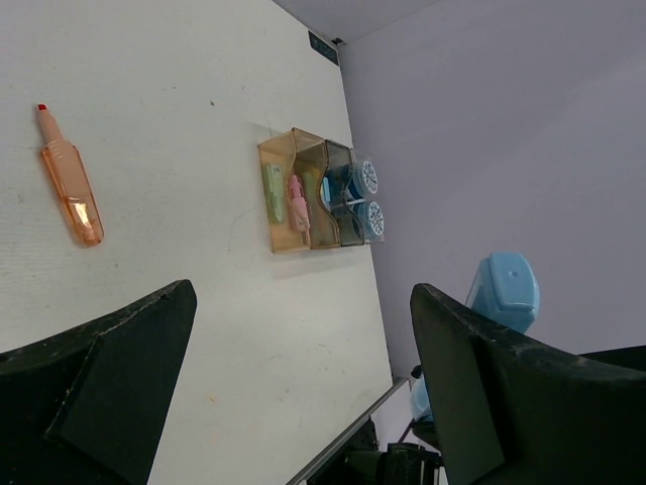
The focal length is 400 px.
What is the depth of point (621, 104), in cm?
63.3
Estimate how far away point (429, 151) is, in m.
0.795
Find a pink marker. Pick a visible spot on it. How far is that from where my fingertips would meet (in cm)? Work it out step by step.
Where the fingertips would meet: at (301, 290), depth: about 14.9 cm
Pink marker: at (299, 206), depth: about 57.8 cm
Ahead = object depth - fingertip depth = 57.8 - 14.9 = 42.9 cm
Right of the fingertips: about -1.8 cm
Down from the fingertips: about -7.4 cm
Straight-line distance = sqrt(ahead^2 + right^2 + down^2) = sqrt(42.9^2 + (-1.8)^2 + (-7.4)^2) = 43.6 cm
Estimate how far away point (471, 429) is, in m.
0.091
